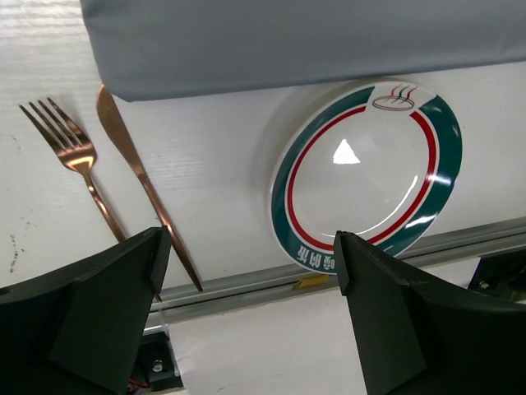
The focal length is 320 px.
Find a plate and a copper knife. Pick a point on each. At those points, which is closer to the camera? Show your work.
Plate: at (370, 169), depth ≈ 31.8 cm
Copper knife: at (108, 113), depth ≈ 23.6 cm
Depths: 23.6 < 31.8
Answer: copper knife
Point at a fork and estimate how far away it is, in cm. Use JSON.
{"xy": [70, 143], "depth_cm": 23.7}
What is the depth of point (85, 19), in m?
0.200
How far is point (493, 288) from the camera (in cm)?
45.8
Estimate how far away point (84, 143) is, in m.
0.240
